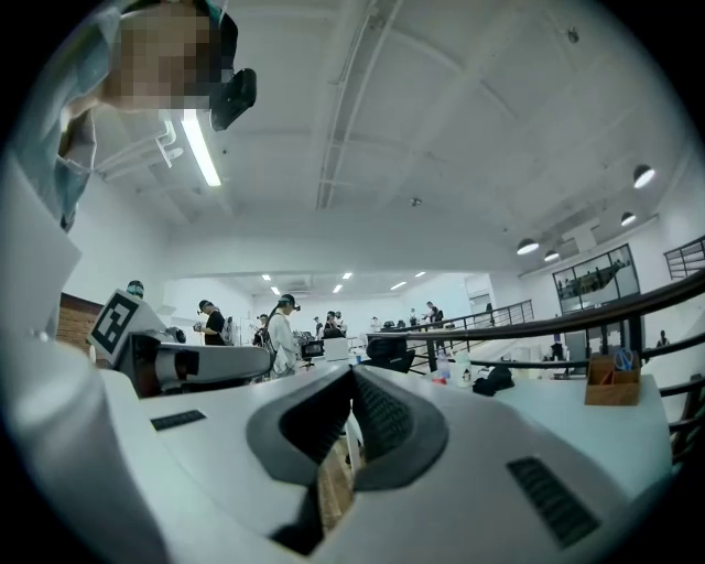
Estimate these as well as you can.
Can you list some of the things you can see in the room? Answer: People, ceiling lights, railings, a table, a small organizer box, a black-and-white marker
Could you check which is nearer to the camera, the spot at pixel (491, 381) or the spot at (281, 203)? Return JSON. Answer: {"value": "spot at pixel (491, 381)"}
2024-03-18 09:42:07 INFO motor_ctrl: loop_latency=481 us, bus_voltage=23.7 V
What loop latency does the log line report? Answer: 481 us
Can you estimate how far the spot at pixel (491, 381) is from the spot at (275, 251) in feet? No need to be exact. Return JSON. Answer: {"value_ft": 10}
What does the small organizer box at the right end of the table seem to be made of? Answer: Wood
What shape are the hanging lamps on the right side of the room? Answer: Dome-shaped
